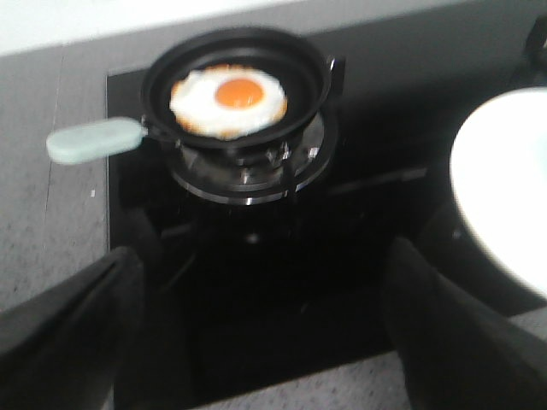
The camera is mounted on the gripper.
How far does the point at (196,21) lie from the point of view of this shot? No need to be exact.
602 millimetres.
How far does the point at (56,51) lie from the point of view of this shot? No need to be exact.
573 millimetres.
How far does the point at (401,265) lie from the point of view of this shot? No need to be exact.
102 millimetres.
How far does the point at (441,186) lie from the point of view of this shot? No need to be exact.
377 millimetres.
How far does the point at (57,195) lie from the point of view of this shot? No need to be exact.
412 millimetres.
How far does the point at (393,282) lie from the point of view of this shot? No need to be exact.
105 millimetres.
